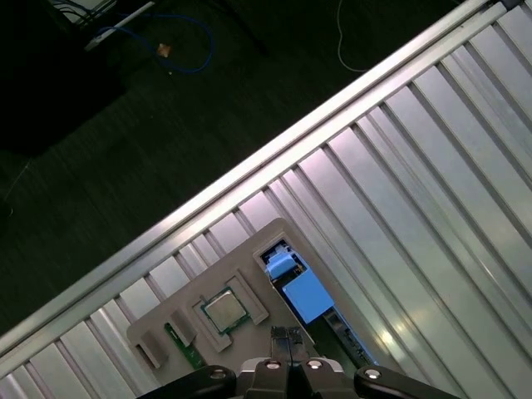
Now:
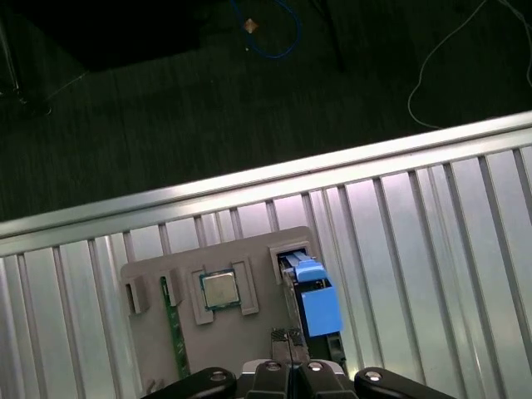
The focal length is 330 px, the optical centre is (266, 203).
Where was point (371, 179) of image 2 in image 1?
[319, 148]
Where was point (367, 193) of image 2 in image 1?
[321, 162]
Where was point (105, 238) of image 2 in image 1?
[100, 311]
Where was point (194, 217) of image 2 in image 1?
[174, 255]
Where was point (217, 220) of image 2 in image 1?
[196, 248]
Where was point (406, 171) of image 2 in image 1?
[348, 126]
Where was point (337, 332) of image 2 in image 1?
[331, 308]
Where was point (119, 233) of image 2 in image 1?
[110, 301]
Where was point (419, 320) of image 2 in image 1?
[419, 256]
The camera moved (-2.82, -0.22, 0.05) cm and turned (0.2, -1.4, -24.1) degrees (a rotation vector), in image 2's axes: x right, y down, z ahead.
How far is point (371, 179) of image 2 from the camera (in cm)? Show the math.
In image 1: (319, 148)
Lens distortion: small
With the camera's turn undone = (319, 148) rotated by (-0.2, 1.4, 24.1) degrees = (345, 177)
Shift in x = 345 − 371 = -26 px
Pixels from centre = 345 − 266 = 79 px
Depth = (focal length × move right − pixels from centre × move ahead) ÷ shift = (330 × (-2.82) − 79 × 0.05) ÷ (-26) = (-930.6 − 3.95) ÷ (-26) = -934.55 ÷ (-26) = 35.9 cm
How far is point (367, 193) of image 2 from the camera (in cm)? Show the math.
In image 1: (321, 162)
Lens distortion: small
With the camera's turn undone = (321, 162) rotated by (-0.2, 1.4, 24.1) degrees = (341, 191)
Shift in x = 341 − 367 = -26 px
Pixels from centre = 341 − 266 = 75 px
Depth = (focal length × move right − pixels from centre × move ahead) ÷ shift = (330 × (-2.82) − 75 × 0.05) ÷ (-26) = (-930.6 − 3.75) ÷ (-26) = -934.35 ÷ (-26) = 35.9 cm
